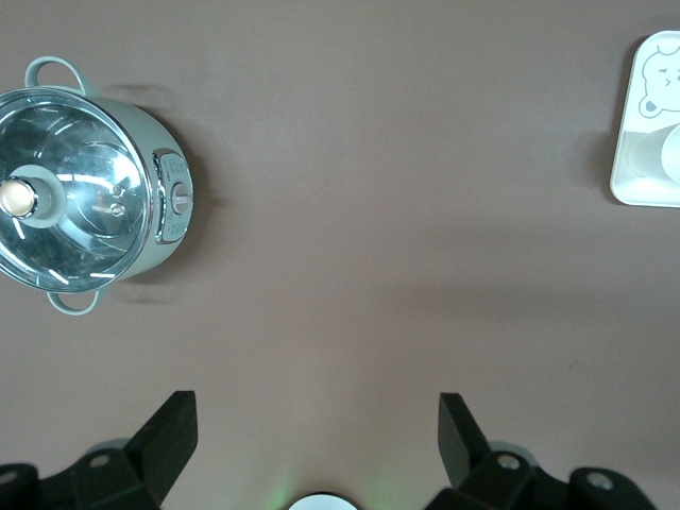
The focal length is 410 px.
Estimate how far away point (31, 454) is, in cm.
72.0
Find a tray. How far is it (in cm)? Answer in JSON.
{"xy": [650, 128], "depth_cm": 55.2}
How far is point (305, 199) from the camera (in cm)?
60.1
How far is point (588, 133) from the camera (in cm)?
56.1
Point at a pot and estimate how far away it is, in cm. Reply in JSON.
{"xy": [89, 190], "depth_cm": 53.9}
